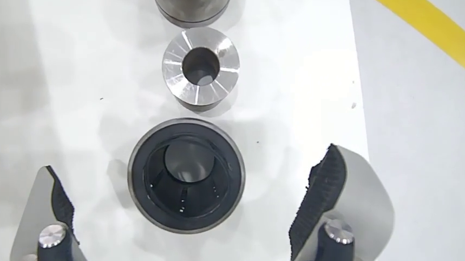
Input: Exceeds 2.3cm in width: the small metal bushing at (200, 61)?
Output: yep
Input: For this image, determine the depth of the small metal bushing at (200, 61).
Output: 12.8cm
